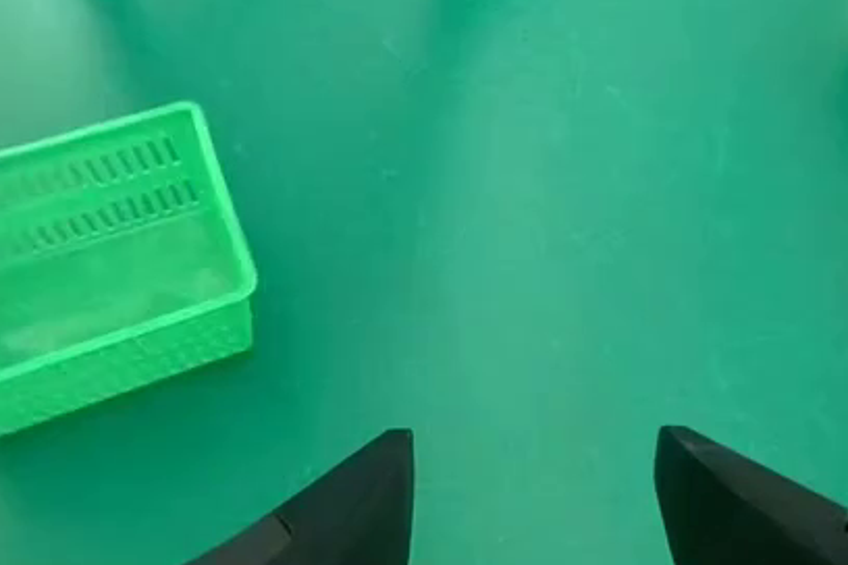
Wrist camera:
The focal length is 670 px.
Question: What's the remaining forward stroke to the green basket at column 42, row 279? Roughly is fine. Spell it out.
Answer: twenty-one centimetres

Question: Align with the green basket at column 42, row 279: left or right?
Answer: left

